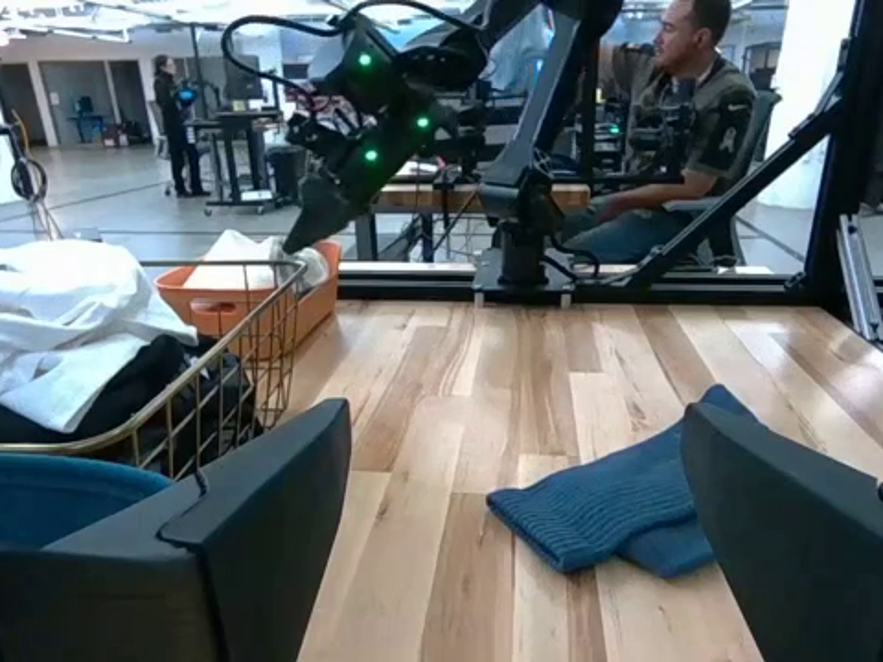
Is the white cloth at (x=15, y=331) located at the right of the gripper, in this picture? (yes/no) no
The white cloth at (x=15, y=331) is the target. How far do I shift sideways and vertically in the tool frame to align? left: 23.0 cm, down: 4.1 cm
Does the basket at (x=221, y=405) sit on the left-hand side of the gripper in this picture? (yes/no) yes
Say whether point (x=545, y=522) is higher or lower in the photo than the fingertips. lower
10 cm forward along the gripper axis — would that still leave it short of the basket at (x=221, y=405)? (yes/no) yes
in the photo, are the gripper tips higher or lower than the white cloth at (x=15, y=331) lower
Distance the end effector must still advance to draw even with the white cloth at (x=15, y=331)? 17.4 cm
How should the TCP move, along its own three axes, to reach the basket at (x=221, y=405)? left: 16.3 cm, down: 11.2 cm, forward: 23.8 cm
